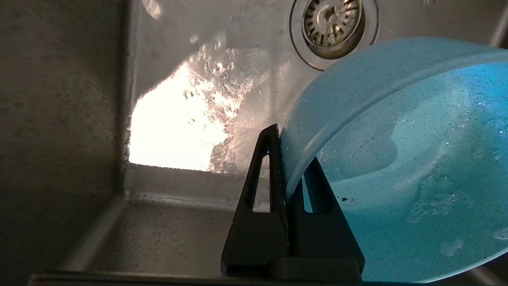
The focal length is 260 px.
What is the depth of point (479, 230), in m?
0.154
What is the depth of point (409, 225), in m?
0.177
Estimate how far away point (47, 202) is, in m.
0.197
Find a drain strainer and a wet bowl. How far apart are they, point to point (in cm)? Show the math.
Drain strainer: at (331, 21), depth: about 31.3 cm
Wet bowl: at (416, 158), depth: about 17.5 cm
Offset across the image: about 16.2 cm
Depth offset = 31.3 - 17.5 = 13.8 cm
Straight-line distance = sqrt(offset across the image^2 + depth offset^2) = sqrt(16.2^2 + 13.8^2) = 21.3 cm
